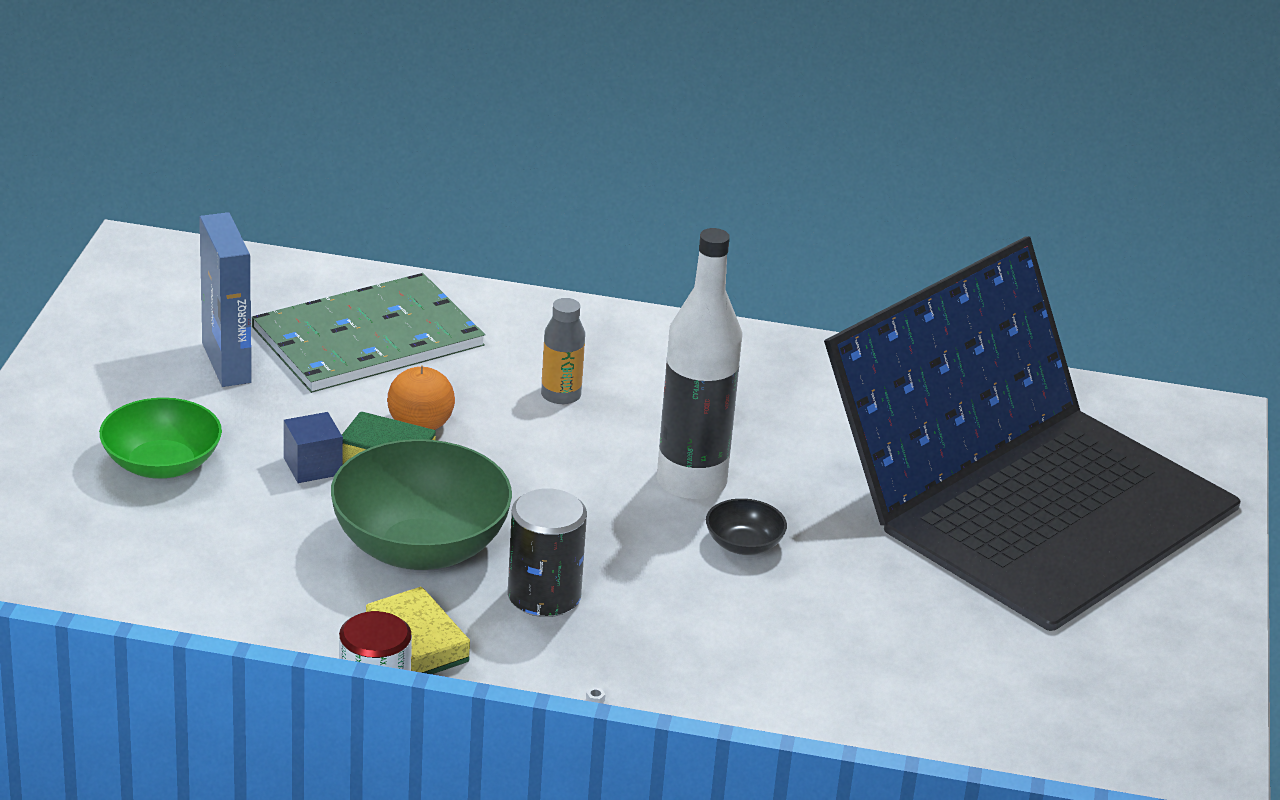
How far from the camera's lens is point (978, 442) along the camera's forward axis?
3.06 meters

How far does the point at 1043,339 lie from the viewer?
3.13m

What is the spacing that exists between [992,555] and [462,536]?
1.795ft

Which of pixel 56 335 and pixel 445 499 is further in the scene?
pixel 56 335

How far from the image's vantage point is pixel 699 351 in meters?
2.89

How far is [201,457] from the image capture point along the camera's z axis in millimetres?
2933

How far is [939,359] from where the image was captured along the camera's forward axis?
3023 millimetres

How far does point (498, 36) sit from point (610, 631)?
2703 mm

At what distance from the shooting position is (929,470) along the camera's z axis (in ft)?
9.86

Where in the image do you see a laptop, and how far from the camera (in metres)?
(1006, 447), 3.085 metres

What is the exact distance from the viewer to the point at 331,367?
10.268ft

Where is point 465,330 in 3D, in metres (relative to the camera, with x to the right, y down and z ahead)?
(-0.198, -0.079, 3.211)

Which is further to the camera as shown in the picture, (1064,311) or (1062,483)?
(1064,311)

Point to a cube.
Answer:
[312,447]

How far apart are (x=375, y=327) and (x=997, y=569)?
0.77 meters

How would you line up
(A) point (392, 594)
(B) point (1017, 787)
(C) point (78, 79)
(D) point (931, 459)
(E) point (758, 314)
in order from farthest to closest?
(C) point (78, 79) → (E) point (758, 314) → (D) point (931, 459) → (A) point (392, 594) → (B) point (1017, 787)

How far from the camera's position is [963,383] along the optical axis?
119.87 inches

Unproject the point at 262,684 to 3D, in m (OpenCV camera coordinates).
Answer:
(-0.325, 0.245, 2.438)

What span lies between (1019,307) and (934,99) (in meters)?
2.18
